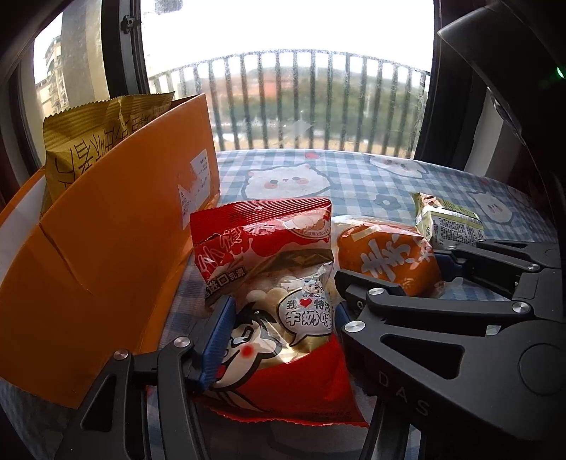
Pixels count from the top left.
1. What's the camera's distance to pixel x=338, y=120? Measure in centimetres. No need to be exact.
45 cm
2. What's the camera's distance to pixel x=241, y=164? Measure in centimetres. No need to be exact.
28 cm
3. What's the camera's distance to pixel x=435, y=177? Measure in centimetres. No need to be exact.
26 cm
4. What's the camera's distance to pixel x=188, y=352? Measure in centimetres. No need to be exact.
7 cm
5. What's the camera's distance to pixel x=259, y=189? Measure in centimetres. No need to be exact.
23 cm
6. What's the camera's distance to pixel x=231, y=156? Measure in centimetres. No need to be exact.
30 cm
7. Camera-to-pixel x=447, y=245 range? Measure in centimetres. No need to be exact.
15 cm
